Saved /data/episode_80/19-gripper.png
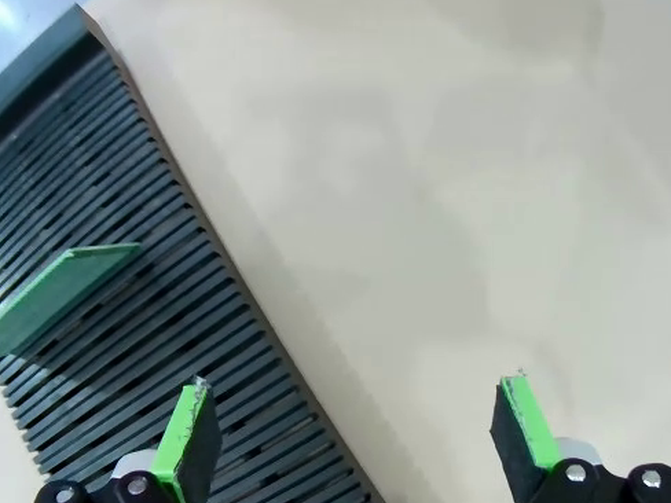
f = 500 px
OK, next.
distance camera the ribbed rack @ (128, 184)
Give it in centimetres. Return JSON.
{"estimate_cm": 26.8}
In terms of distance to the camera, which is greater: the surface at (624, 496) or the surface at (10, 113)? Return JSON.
{"estimate": "surface at (10, 113)"}
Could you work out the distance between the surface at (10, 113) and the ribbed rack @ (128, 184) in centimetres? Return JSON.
{"estimate_cm": 11.2}
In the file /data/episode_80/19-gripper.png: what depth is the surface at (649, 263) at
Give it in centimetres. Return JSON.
{"estimate_cm": 23.8}
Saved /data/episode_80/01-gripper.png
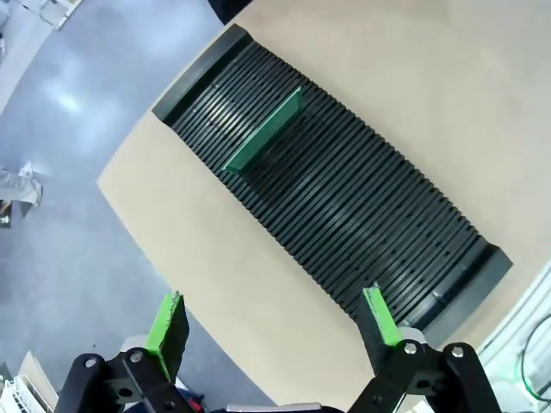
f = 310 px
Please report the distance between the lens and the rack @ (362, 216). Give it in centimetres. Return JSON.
{"estimate_cm": 35.0}
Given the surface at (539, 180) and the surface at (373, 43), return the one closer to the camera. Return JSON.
{"estimate": "surface at (539, 180)"}
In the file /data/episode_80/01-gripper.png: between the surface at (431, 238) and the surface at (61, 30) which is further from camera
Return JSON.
{"estimate": "surface at (61, 30)"}
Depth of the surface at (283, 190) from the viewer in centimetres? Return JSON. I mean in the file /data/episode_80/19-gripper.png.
{"estimate_cm": 27.5}
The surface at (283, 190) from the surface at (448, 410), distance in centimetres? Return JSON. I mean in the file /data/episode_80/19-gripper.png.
{"estimate_cm": 14.9}
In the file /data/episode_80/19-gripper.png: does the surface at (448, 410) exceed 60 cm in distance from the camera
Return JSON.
{"estimate": false}
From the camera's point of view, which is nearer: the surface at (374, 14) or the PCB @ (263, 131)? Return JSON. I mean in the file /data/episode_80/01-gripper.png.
{"estimate": "PCB @ (263, 131)"}
